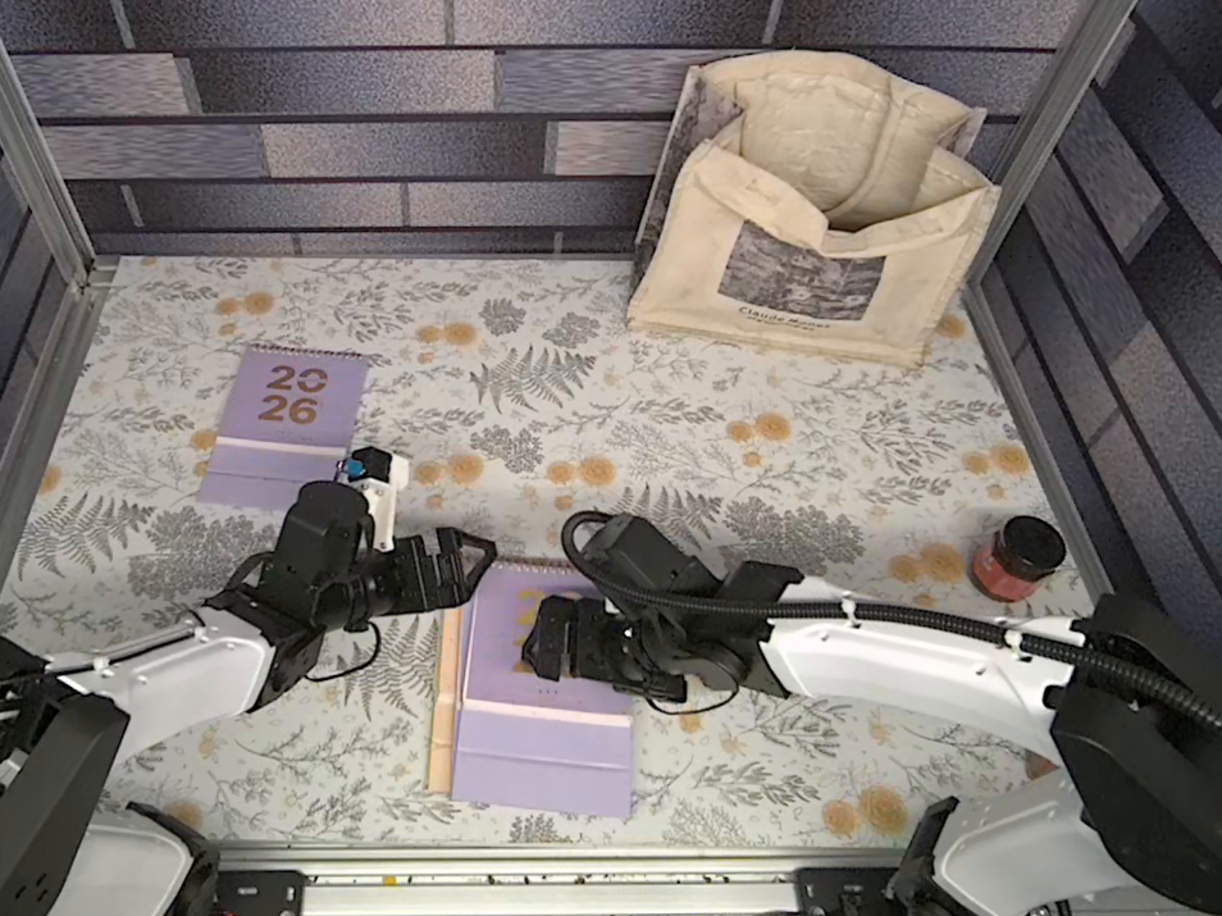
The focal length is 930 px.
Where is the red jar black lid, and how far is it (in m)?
(1022, 552), 0.876 m
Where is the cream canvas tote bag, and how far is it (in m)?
(833, 205), 1.135 m
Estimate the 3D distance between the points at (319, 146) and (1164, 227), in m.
0.91
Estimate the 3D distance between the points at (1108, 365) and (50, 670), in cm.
105.0
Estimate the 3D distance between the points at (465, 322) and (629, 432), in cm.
25.4
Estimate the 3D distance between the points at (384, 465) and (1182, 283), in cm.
77.9
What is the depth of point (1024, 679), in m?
0.48
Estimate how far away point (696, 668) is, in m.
0.64
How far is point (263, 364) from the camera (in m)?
1.11
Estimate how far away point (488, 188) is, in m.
1.19
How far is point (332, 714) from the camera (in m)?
0.87
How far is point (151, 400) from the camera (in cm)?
109.7
